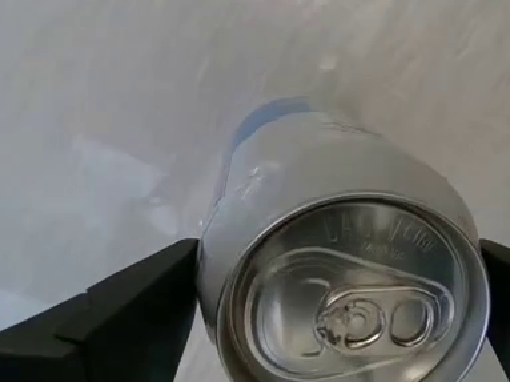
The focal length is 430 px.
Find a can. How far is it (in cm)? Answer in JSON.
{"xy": [344, 294], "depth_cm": 8.7}
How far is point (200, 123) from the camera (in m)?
0.189
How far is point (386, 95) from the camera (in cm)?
19.6
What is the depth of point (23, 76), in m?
0.174
